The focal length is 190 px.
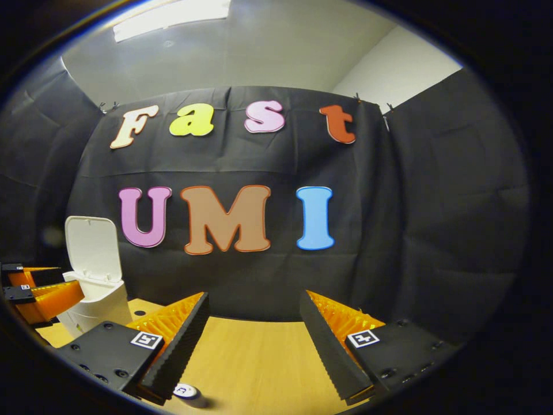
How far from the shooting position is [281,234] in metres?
0.75

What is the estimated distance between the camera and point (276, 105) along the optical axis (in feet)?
2.91

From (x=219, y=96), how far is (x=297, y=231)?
0.95m

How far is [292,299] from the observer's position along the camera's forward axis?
0.70m

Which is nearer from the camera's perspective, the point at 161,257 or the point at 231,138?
the point at 161,257

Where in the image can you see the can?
(186, 392)

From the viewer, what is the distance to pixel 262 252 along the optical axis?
0.74 meters

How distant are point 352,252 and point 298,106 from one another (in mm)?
857

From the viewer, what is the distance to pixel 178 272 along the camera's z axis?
0.69m

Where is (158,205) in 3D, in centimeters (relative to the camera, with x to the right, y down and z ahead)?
(-52.1, -2.3, 72.7)

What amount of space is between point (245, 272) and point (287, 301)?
229 mm

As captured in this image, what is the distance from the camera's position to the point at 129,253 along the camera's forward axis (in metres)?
0.67

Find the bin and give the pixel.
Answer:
(97, 302)

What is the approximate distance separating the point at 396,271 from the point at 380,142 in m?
0.75

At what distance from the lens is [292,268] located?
0.73 meters

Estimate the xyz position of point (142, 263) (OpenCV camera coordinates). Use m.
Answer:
(-0.607, 0.281, 0.671)

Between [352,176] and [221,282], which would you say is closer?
[221,282]

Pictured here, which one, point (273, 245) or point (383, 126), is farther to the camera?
point (383, 126)

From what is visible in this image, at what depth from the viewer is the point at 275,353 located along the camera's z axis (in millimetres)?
422
